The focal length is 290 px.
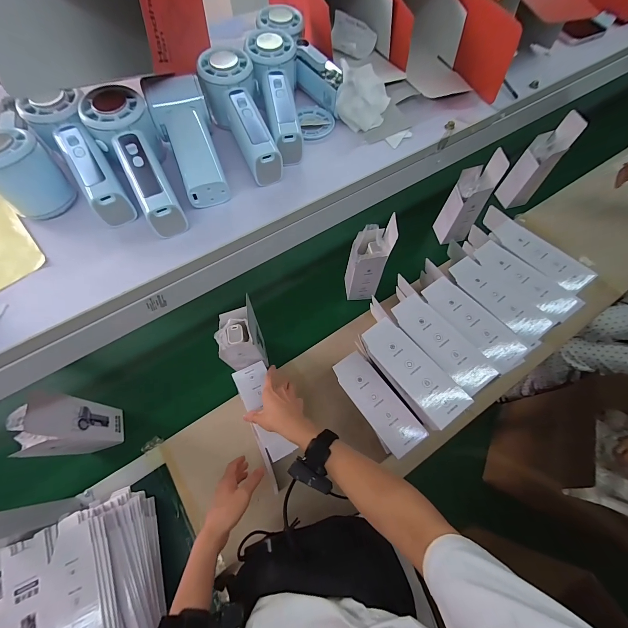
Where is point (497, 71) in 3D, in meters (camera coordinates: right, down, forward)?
(0.214, -0.283, 0.343)

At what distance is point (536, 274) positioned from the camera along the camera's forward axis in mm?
562

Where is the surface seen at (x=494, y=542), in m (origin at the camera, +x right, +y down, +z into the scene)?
(0.532, 0.674, 0.864)

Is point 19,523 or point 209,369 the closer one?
point 19,523

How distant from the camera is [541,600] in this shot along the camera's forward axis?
24.3 centimetres

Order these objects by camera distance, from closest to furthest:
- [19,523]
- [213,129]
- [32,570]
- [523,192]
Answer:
[213,129] < [32,570] < [19,523] < [523,192]

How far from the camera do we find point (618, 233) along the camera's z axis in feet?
2.802

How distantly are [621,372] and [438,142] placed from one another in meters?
1.114

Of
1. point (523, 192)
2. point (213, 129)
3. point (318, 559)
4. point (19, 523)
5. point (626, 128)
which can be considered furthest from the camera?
point (626, 128)

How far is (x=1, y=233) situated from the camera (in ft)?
0.927

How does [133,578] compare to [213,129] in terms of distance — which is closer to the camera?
[213,129]

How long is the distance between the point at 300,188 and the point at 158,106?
16.2 cm

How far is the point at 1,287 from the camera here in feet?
0.855

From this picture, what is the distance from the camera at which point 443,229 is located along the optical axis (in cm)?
82.9

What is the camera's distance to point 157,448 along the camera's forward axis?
62.9 centimetres

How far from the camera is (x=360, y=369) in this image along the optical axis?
0.561m

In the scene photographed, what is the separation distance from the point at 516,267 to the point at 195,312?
0.868m

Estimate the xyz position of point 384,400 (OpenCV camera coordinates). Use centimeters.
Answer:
(12.8, 15.8, 53.3)

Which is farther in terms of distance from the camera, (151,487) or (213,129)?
(151,487)

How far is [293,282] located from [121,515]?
647 millimetres

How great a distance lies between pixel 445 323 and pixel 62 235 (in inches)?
21.50

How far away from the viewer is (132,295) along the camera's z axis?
27.1 centimetres

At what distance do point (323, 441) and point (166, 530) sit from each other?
398mm
